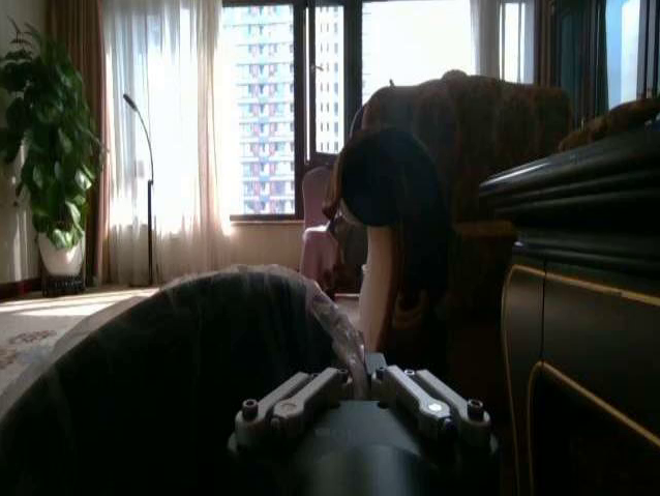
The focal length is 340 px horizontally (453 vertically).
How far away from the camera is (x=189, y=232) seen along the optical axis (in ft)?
11.46

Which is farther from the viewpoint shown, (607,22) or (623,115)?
(607,22)

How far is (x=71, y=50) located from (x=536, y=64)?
466.1 cm

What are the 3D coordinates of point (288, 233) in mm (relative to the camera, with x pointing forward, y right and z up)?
(3549, -443, 112)

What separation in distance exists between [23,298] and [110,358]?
11.862 feet

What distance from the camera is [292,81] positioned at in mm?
3662

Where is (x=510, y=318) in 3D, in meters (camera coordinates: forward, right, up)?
(0.520, 0.282, -0.083)

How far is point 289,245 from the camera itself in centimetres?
354.8

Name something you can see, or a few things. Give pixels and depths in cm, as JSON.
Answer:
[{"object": "pale liner bag", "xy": [206, 342], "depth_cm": 23.5}]

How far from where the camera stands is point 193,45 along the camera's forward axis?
347.7 centimetres

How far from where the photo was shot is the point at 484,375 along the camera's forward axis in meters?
0.92

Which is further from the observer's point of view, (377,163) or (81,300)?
(81,300)

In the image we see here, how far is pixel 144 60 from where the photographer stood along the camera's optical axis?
3.53 metres

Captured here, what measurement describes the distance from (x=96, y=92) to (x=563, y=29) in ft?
15.11

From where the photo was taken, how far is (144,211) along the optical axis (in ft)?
11.53

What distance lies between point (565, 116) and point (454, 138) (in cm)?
50.0

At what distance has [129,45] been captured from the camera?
352.5 centimetres
